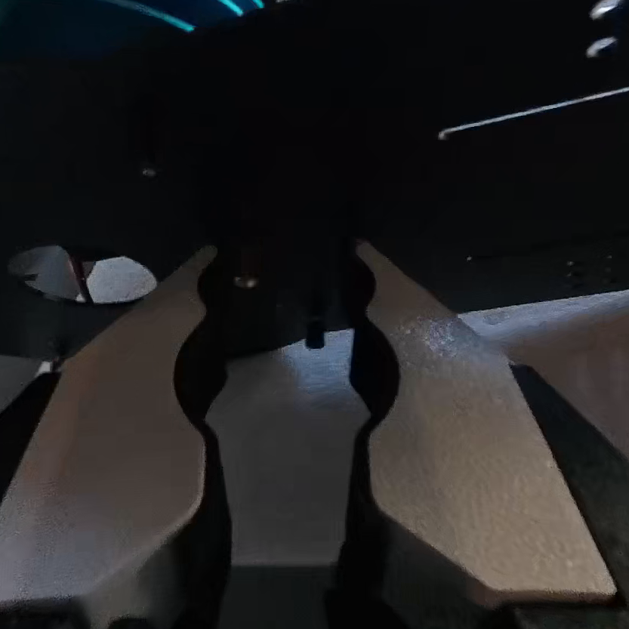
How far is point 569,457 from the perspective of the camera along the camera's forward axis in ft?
0.265

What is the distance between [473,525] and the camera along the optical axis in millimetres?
72

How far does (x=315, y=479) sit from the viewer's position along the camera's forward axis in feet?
0.613

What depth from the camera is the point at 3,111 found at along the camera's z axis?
0.109m

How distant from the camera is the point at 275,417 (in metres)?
0.208

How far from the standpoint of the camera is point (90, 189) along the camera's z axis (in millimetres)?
130

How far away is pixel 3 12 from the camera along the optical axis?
13.8cm
